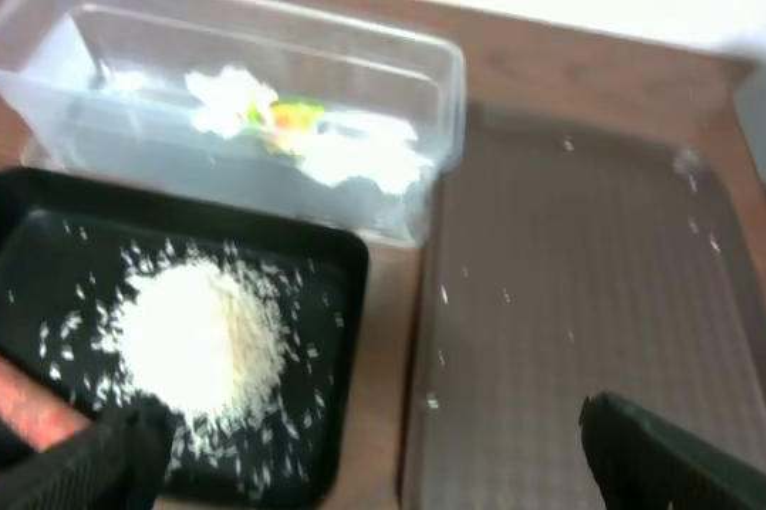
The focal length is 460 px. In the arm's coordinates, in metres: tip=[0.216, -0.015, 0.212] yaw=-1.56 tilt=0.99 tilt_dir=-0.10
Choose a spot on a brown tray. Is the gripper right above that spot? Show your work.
Brown tray: at (591, 294)
Where the gripper would land: (308, 487)
Error right in the image ≈ 0.227 m
Error up in the image ≈ 0.151 m
Image right, in the arm's axes = (cos(yaw), sin(yaw)) = (cos(-1.56), sin(-1.56)) = (0.011, -1.000)
Image up, in the arm's axes = (-sin(yaw), cos(yaw)) = (1.000, 0.011)
Move = error right × image right + error up × image up = 0.227 × (0.011, -1.000) + 0.151 × (1.000, 0.011) = (0.153, -0.225) m
New position = tip + move = (0.216, -0.015) + (0.153, -0.225) = (0.369, -0.240) m
Length of the move = √(0.153² + (-0.225)²) = 0.272 m
Lined up (within 0.02 m)? 0.272 ≥ 0.02, so no
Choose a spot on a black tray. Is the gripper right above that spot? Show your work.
Black tray: at (4, 266)
Where the gripper would land: (308, 487)
Error right in the image ≈ -0.226 m
Error up in the image ≈ 0.135 m
Image right, in the arm's axes = (cos(yaw), sin(yaw)) = (cos(-1.56), sin(-1.56)) = (0.011, -1.000)
Image up, in the arm's axes = (-sin(yaw), cos(yaw)) = (1.000, 0.011)
Move = error right × image right + error up × image up = -0.226 × (0.011, -1.000) + 0.135 × (1.000, 0.011) = (0.133, 0.227) m
New position = tip + move = (0.216, -0.015) + (0.133, 0.227) = (0.349, 0.212) m
Length of the move = √(0.133² + 0.227²) = 0.263 m
Lined up (within 0.02 m)? 0.263 ≥ 0.02, so no
